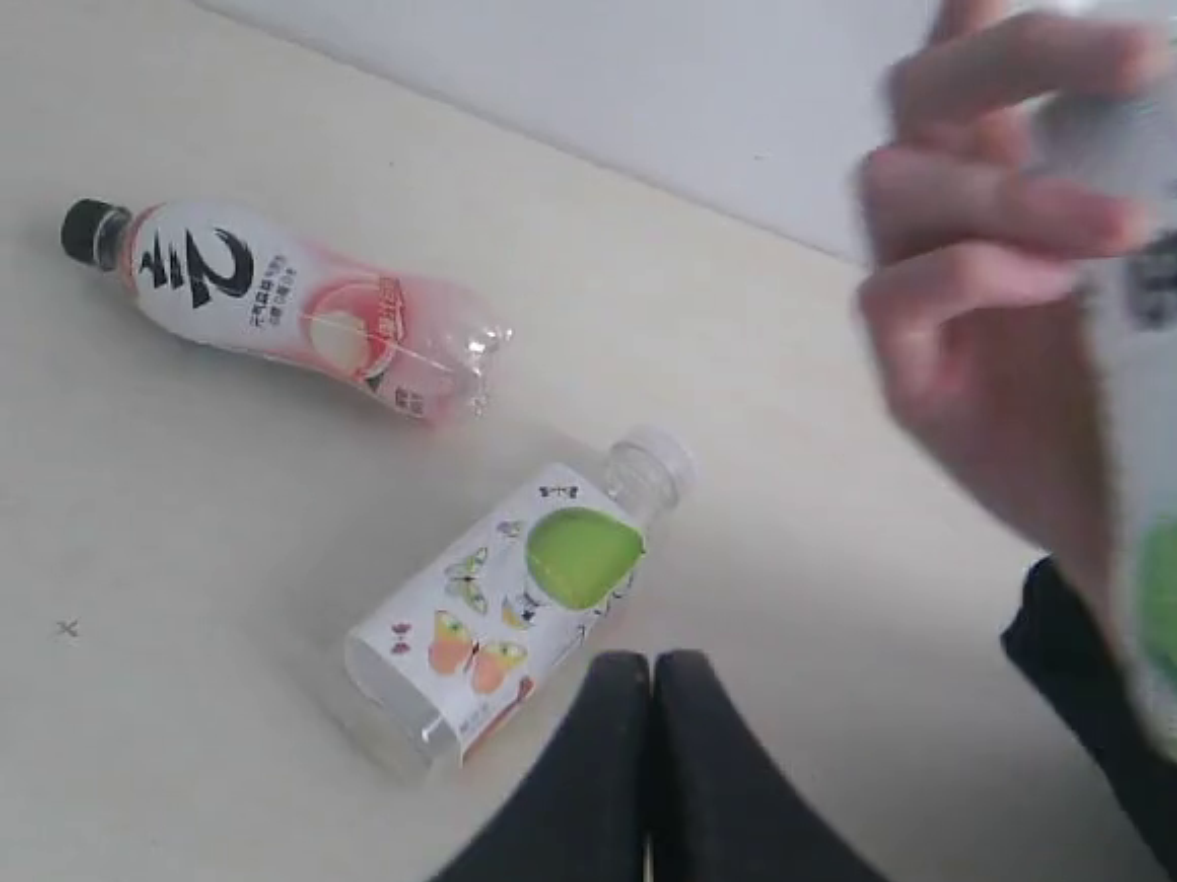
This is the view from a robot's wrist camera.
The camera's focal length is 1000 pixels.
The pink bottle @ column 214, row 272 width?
Around 0.056 m, I'd say.

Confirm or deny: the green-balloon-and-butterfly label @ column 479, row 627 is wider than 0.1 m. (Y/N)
N

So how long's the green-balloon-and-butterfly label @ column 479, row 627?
It comes to about 0.106 m.

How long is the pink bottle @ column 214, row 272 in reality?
About 0.209 m, I think.

